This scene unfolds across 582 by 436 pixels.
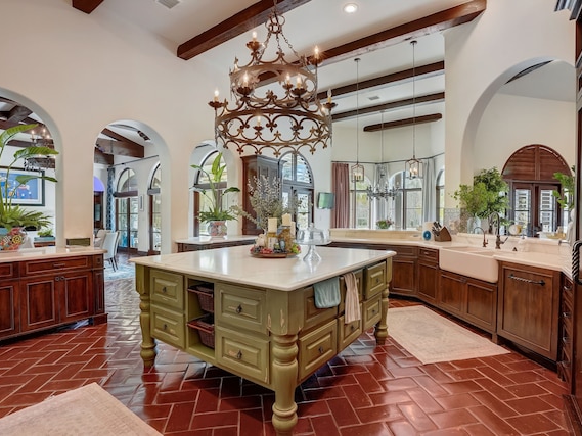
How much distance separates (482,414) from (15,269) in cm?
414

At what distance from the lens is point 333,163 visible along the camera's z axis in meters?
9.75

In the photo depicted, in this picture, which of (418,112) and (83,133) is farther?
(418,112)

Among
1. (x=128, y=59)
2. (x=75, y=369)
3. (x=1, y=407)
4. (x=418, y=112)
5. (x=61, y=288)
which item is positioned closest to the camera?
(x=1, y=407)

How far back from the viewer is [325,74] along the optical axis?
243 inches

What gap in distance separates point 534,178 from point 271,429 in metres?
6.76

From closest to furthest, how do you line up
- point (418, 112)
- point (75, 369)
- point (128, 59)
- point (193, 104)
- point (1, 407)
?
point (1, 407), point (75, 369), point (128, 59), point (193, 104), point (418, 112)

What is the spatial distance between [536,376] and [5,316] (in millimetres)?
4732

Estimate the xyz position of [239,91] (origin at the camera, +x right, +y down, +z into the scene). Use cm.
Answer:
(-38, -96, 239)

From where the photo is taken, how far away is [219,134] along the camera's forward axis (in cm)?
291

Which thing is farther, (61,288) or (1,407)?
(61,288)

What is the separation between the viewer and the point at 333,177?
9717 mm

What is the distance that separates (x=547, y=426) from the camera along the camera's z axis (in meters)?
1.86

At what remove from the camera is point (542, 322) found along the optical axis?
2.56 m

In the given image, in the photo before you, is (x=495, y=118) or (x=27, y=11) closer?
(x=27, y=11)

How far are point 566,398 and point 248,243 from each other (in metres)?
4.35

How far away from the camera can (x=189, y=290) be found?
233 centimetres

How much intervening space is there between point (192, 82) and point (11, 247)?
3444 mm

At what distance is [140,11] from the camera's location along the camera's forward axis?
429cm

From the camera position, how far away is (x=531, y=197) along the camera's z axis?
627cm

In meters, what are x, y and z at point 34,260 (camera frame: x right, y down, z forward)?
(-2.55, 0.43, 3.25)

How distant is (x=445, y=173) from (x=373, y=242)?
156cm

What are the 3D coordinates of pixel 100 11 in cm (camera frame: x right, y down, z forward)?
(-246, -268, 419)
